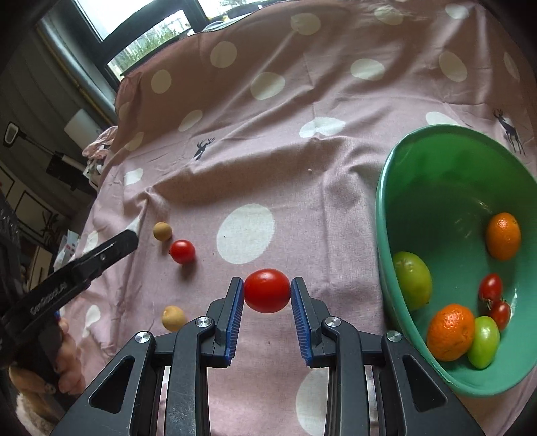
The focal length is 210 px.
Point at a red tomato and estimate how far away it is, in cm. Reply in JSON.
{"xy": [267, 291], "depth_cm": 11.3}
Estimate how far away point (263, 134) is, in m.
0.28
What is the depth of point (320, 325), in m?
0.08
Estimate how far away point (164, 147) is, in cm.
38.8
